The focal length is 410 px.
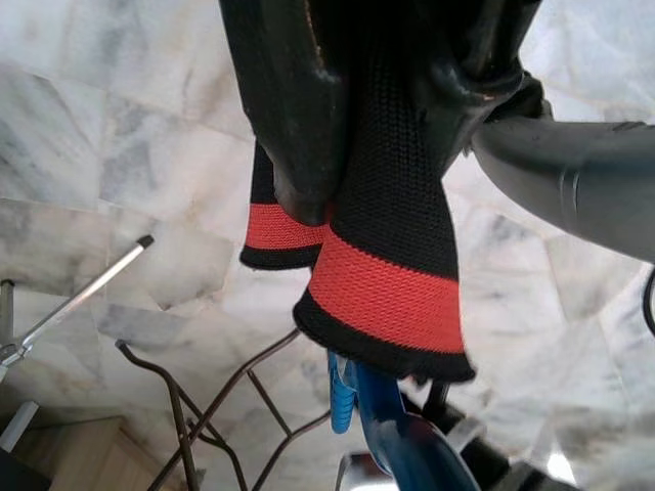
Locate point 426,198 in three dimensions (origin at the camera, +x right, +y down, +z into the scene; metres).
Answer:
(0.016, -0.009, 0.064)

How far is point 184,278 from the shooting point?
1.06 m

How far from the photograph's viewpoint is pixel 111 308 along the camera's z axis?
1131mm

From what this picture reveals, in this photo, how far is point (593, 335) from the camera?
1.18m

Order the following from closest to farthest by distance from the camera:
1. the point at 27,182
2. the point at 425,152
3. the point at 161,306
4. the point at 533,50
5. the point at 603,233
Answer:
the point at 425,152 < the point at 603,233 < the point at 533,50 < the point at 27,182 < the point at 161,306

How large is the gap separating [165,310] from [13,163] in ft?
1.65

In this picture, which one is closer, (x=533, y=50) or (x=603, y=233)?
(x=603, y=233)

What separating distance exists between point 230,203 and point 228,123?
0.19 meters

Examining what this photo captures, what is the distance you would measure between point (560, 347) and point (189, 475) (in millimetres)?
1083

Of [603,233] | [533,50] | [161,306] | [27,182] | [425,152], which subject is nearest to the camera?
[425,152]

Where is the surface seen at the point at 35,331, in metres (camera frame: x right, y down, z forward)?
(-0.616, 0.163, 0.840)

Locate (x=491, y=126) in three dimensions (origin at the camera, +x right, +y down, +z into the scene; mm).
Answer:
(147, -115, 359)

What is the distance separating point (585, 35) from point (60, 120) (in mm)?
1030

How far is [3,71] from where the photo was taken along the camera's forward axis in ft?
2.51

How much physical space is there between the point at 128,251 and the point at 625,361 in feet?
4.88

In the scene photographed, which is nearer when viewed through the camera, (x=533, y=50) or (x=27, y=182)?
(x=533, y=50)

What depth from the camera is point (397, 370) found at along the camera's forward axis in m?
0.07

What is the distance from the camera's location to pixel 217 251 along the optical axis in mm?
1009

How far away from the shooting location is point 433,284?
67mm

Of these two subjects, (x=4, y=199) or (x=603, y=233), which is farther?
(x=4, y=199)

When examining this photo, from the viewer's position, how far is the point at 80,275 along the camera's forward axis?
1.06 m

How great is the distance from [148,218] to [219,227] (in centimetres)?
16.7

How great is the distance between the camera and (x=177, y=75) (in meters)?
0.76
